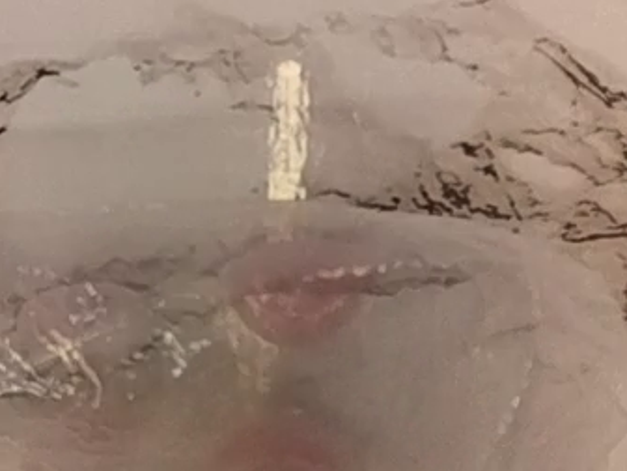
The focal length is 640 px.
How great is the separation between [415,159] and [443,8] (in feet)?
0.11

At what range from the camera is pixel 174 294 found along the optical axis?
0.12m

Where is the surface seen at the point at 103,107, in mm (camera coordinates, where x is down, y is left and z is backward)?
(-27, 43, -128)

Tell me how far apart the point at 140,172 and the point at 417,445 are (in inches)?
3.02

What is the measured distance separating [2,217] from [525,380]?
0.11 metres

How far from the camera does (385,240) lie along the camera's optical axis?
0.406 feet

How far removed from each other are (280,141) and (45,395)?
0.229ft

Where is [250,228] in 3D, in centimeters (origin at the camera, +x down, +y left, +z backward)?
(-0.1, 1.2, -12.4)

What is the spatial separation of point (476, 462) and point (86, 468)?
0.08 m

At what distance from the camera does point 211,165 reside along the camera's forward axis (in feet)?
0.41

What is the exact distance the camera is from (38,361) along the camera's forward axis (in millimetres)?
120

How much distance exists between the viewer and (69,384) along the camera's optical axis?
0.12 meters

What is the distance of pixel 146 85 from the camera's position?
0.13 meters

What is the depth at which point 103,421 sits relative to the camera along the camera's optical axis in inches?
4.67

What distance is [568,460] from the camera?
0.12 m

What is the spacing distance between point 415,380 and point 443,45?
6.7cm

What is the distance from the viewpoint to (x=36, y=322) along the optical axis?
0.12 metres

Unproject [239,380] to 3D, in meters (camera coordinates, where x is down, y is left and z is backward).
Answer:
(0.028, 0.014, -0.120)
